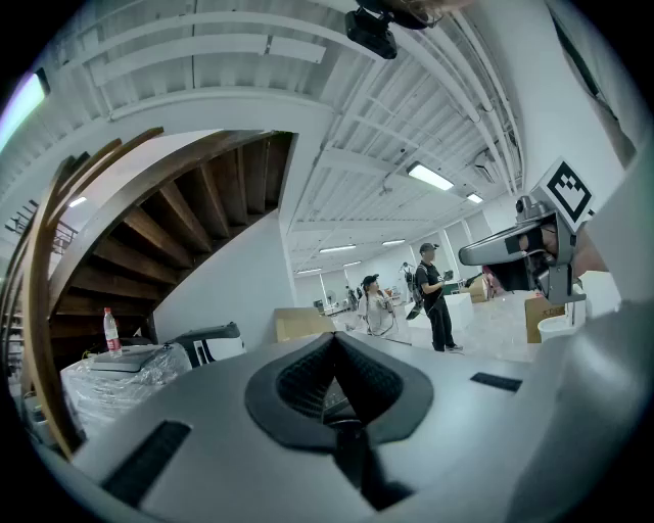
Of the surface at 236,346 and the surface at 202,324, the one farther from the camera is the surface at 202,324.
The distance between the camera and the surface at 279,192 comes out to 1.85 m.
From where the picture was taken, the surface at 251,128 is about 0.78 m away.
